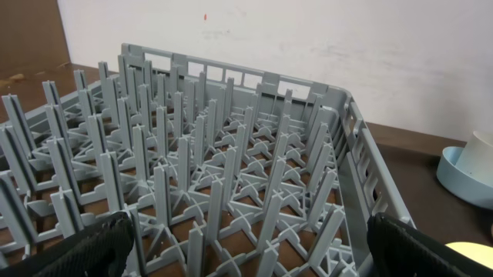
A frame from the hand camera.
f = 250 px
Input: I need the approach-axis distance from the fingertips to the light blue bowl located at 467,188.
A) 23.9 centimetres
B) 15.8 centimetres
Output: A)
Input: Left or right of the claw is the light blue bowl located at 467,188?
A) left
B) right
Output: B)
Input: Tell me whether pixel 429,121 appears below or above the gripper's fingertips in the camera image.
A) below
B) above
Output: B)
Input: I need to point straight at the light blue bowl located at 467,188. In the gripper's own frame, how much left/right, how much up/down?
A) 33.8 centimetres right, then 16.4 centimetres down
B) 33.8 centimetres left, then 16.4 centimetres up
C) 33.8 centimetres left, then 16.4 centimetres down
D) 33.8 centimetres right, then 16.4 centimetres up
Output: A)
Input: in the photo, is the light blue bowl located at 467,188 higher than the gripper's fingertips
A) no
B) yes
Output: B)
